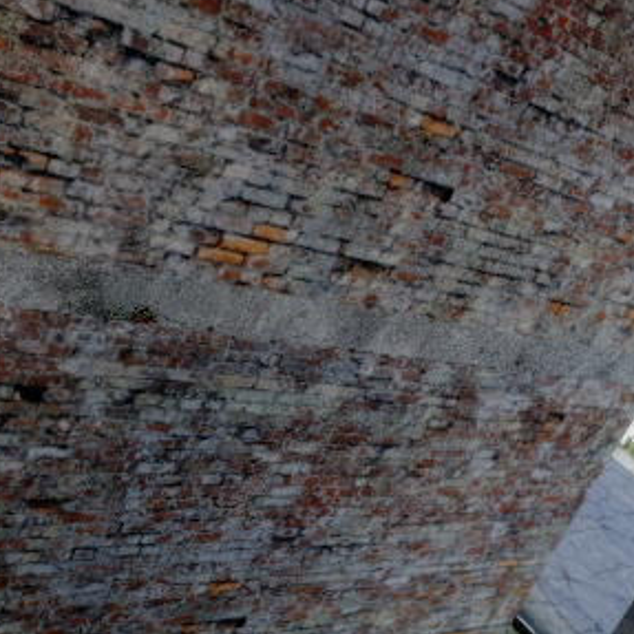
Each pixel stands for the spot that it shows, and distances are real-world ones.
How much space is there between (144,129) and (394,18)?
1464 mm

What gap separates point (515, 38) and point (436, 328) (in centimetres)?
197

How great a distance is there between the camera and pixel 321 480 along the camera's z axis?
530cm

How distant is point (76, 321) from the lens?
141 inches

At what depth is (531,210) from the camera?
497cm

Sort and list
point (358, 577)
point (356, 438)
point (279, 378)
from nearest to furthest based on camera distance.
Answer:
point (279, 378)
point (356, 438)
point (358, 577)

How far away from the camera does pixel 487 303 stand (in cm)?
524

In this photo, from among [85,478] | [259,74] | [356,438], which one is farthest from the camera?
[356,438]

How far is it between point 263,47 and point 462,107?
1408mm

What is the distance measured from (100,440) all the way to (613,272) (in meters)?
4.05

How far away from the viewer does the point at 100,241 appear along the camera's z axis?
3409 millimetres

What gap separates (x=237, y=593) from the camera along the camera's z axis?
17.9ft

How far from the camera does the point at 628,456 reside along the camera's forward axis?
1871 cm

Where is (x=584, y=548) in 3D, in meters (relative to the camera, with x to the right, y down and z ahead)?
(4.39, 3.76, 13.68)

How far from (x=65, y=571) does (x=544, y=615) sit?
28.6 feet

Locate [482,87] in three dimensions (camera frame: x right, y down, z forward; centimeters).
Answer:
(96, -137, 418)

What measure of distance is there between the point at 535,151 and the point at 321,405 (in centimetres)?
216

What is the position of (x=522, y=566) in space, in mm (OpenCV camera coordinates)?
(1856, 2258, 7532)

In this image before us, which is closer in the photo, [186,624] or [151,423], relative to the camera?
[151,423]

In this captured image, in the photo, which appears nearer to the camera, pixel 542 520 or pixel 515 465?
pixel 515 465

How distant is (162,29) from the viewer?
2998mm

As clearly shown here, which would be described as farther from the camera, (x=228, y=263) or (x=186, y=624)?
(x=186, y=624)

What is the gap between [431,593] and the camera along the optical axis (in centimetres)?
691
